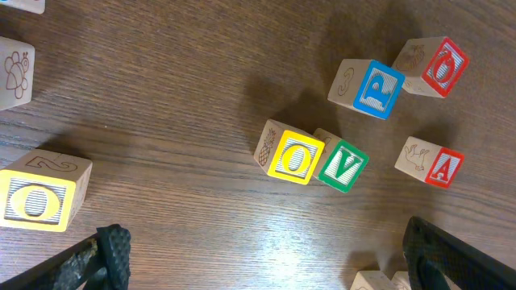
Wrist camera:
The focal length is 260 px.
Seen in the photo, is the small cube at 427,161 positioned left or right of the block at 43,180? Right.
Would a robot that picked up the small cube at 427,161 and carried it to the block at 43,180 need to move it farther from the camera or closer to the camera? Closer.
